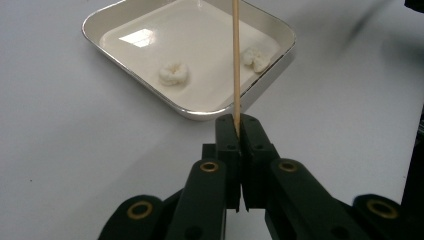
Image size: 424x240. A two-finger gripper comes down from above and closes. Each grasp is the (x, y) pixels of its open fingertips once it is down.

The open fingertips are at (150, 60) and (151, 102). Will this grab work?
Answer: No

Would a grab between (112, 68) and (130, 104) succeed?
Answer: No

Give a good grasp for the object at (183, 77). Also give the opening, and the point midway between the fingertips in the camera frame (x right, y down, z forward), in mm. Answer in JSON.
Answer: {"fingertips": [[148, 66], [203, 89]], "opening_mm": 51, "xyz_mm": [-30, -35, 178]}

